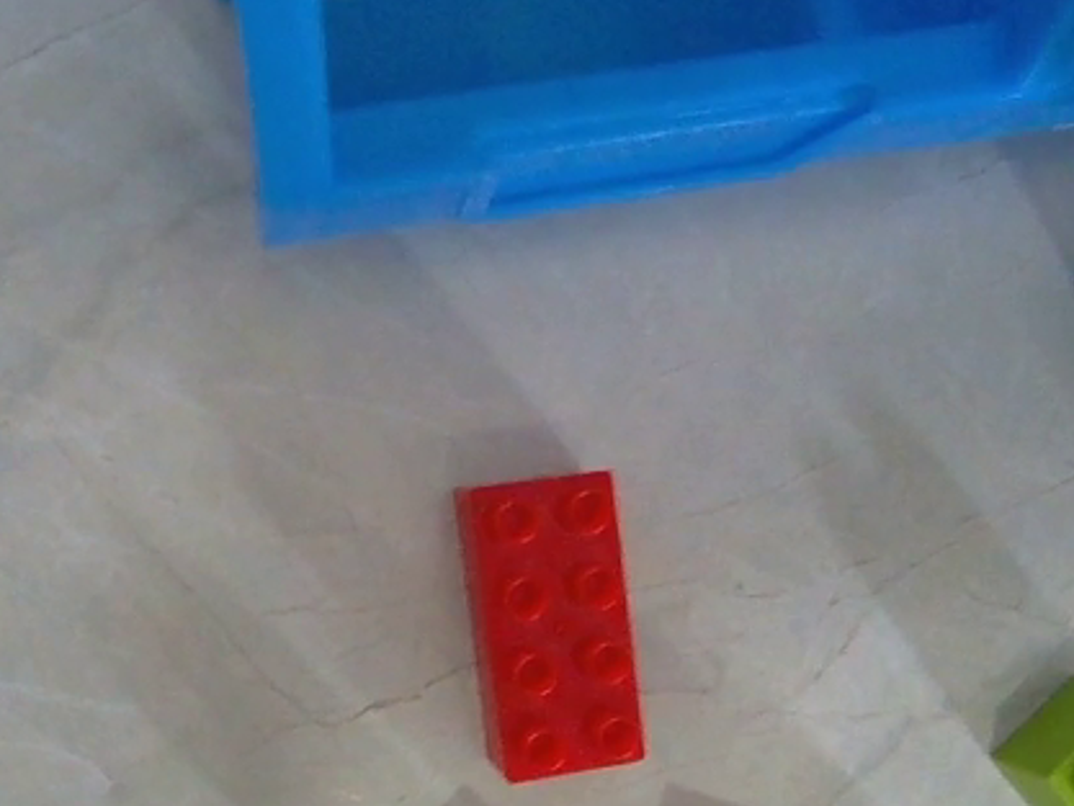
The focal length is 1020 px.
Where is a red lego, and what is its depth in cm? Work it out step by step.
Location: (555, 624)
Opposite edges: (533, 481), (570, 772)
Size in the image = √((570 - 533)² + (772 - 481)²) = 293 px
Physical size ≈ 6.2 cm
Distance = focal length · physical size / size in the image = 1020 · 6.2 / 293 = 21.6 cm
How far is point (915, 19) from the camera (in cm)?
20.7
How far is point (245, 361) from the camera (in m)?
0.22
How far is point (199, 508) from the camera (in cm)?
22.1
